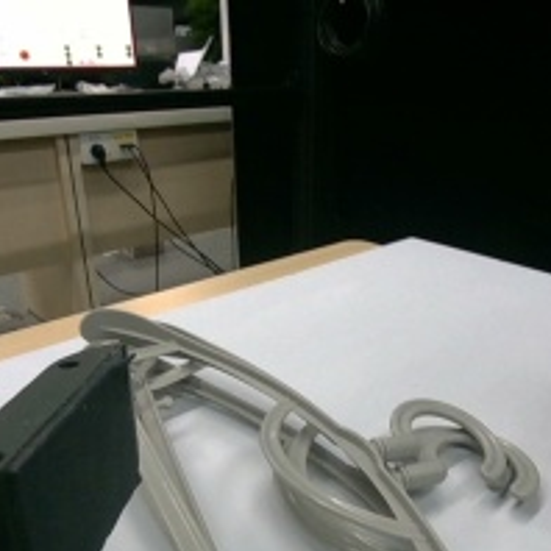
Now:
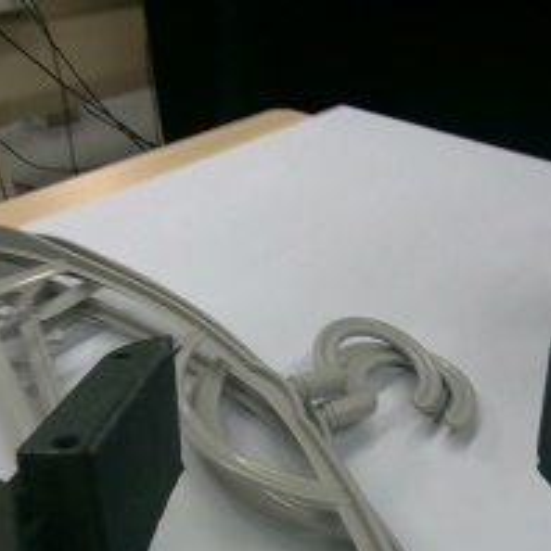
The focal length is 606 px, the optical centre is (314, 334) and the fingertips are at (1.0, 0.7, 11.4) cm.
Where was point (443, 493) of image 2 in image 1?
out of view
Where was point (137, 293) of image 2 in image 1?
[235, 370]
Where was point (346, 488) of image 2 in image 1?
[422, 527]
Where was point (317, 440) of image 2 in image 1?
[395, 486]
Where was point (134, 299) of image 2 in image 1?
[232, 375]
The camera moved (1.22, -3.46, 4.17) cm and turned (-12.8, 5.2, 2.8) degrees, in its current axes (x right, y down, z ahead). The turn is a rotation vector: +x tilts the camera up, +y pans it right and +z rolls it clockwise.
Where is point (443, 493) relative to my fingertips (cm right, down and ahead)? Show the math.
Match in image 1: out of view, so can't triangulate
Depth by eye ≈ 25.8 cm
Right of the camera = (x - centre x) * depth / focal length = (443 - 314) * 25.8 / 606 = 5.5 cm
Down from the camera = (y - centre y) * depth / focal length = (493 - 334) * 25.8 / 606 = 6.8 cm
Offset = (right, down, depth) - fingertips = (5.5, 6.8, 25.8) - (1.0, 0.7, 11.4) = (4.5, 6.1, 14.4) cm
Would the fingertips close on that exact spot? no
